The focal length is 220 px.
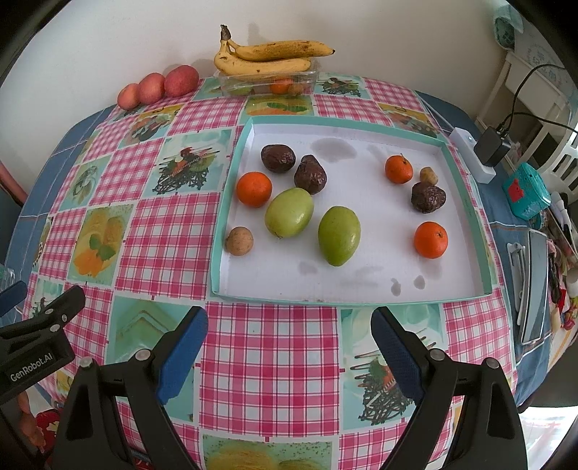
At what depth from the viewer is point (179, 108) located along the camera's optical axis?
328 mm

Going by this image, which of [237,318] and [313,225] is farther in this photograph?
[313,225]

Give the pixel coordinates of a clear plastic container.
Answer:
(267, 81)

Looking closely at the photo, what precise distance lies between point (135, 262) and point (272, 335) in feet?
0.573

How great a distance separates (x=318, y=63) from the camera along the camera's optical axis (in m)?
0.295

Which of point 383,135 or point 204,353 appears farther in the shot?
point 383,135

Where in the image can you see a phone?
(535, 286)

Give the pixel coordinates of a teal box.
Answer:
[526,192]

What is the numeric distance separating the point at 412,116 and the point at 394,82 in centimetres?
16.2

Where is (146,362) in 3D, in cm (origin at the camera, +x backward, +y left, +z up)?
(-6.2, 5.2, -4.2)

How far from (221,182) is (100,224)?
0.195m

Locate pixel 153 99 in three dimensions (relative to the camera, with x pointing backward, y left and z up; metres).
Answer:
(-0.346, 0.304, 0.337)

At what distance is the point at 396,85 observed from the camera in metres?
0.373

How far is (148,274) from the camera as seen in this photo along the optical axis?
0.205 metres

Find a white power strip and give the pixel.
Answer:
(470, 155)

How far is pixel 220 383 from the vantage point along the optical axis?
0.533 feet

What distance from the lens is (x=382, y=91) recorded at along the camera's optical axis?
1.181 feet

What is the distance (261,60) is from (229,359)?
1.499 ft

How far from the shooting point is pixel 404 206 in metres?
0.232

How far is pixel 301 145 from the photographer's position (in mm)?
268

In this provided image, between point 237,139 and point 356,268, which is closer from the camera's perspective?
point 356,268
